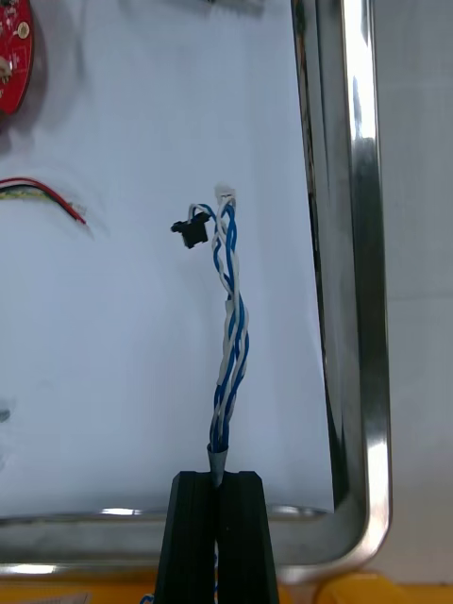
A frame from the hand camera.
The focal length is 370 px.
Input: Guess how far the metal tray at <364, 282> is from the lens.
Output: 149 millimetres.
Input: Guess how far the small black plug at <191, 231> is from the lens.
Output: 180 millimetres.
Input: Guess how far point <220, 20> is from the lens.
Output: 164 millimetres.
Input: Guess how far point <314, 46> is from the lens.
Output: 152 millimetres.
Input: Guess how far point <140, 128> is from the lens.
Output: 176 millimetres.
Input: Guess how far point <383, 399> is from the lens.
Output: 154 millimetres.
